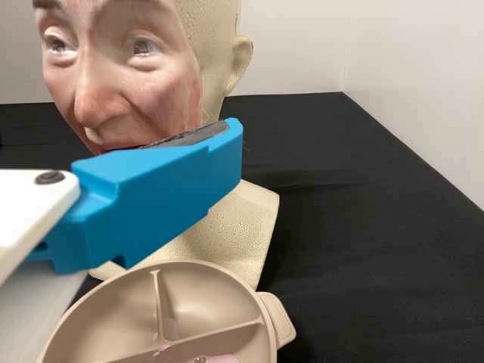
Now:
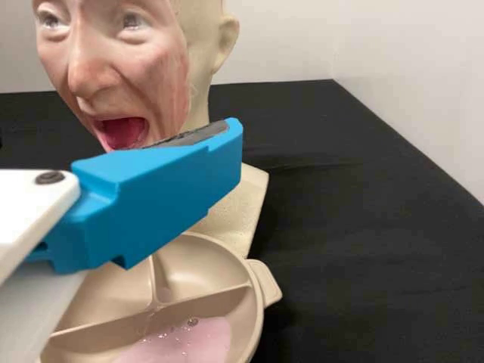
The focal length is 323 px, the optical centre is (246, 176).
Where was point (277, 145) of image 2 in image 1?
[288, 161]
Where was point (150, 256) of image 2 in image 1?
[157, 286]
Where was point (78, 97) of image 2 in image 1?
[85, 128]
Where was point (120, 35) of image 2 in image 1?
[131, 62]
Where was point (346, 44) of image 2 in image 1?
[357, 58]
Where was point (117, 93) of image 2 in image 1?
[126, 121]
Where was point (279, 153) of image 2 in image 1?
[289, 170]
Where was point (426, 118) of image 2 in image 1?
[442, 136]
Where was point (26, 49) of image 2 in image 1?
[36, 60]
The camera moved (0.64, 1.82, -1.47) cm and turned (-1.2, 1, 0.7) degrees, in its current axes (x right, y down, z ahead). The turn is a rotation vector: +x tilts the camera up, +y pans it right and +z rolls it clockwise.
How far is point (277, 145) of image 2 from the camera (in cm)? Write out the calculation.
Same point in image 1: (288, 161)
Lens distortion: small
Corrected for the turn = (288, 161) rotated by (1.2, -1, -0.7) degrees = (282, 154)
Parallax in y = 154 - 145 = 9 px, too small to triangulate
Depth by eye ≈ 59.7 cm
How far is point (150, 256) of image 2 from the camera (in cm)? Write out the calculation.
Same point in image 1: (157, 286)
Lens distortion: small
Corrected for the turn = (157, 286) rotated by (1.2, -1, -0.7) degrees = (153, 280)
Parallax in y = 280 - 256 = 24 px
Pixels from centre = 280 - 176 = 104 px
Depth = (focal length * move down - pixels from centre * move ahead) / parallax = (323 * 1.82 - 104 * (-1.47)) / 24 = (587.86 - (-152.88)) / 24 = 740.74 / 24 = 30.9 cm
